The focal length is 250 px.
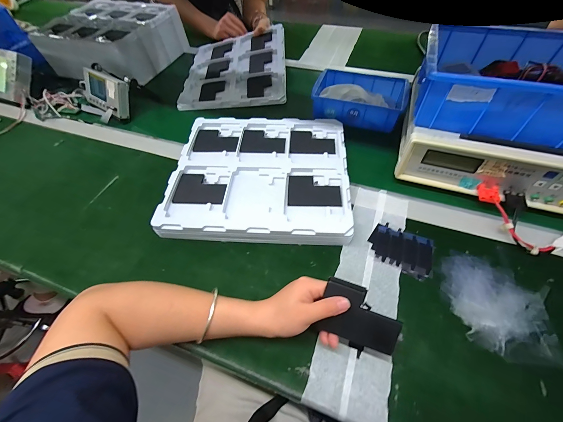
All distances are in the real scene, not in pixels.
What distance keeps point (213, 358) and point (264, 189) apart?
0.26m

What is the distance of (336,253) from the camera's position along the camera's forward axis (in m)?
0.39

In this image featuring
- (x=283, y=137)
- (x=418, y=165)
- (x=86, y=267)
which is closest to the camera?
(x=86, y=267)

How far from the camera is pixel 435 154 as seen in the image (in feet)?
1.31

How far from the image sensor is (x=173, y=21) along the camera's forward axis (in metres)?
0.75

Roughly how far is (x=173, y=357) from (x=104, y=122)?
1.887 feet

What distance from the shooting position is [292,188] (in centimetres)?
43.1

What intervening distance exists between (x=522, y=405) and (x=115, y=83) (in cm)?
86.2

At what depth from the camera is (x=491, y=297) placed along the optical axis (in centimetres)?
33.6

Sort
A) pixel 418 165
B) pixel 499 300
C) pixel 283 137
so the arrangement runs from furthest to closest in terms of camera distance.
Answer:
pixel 283 137 → pixel 418 165 → pixel 499 300

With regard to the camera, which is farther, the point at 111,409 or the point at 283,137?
the point at 283,137

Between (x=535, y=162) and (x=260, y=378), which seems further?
(x=535, y=162)

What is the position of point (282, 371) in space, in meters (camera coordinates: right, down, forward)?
(0.001, 0.195, 0.298)

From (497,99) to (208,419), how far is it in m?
0.68

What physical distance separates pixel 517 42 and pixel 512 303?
420 mm

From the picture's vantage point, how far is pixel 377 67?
0.72 meters

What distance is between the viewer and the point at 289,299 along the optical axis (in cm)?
28.4

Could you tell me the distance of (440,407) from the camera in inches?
10.77

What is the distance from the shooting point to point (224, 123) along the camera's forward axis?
53.7 centimetres

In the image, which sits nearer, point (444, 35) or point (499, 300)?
point (499, 300)

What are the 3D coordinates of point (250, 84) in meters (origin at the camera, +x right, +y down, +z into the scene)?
(-0.085, -0.339, 0.659)

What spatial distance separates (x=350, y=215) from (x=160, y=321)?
0.29m

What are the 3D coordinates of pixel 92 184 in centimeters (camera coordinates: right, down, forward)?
(-37.5, -5.3, 48.6)
